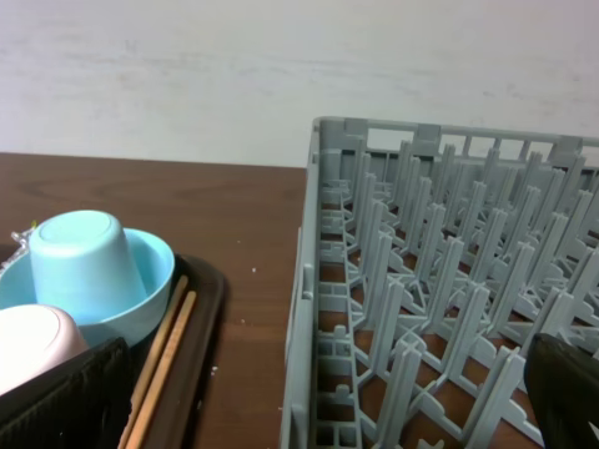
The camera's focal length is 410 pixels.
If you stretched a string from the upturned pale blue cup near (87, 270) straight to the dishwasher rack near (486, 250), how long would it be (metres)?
about 0.31 m
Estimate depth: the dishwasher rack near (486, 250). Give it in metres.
about 0.35 m
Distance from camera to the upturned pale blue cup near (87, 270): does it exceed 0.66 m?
no
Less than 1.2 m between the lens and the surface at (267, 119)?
yes
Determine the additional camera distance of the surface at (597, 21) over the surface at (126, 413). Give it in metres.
about 0.41 m
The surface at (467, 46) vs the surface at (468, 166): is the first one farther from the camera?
yes
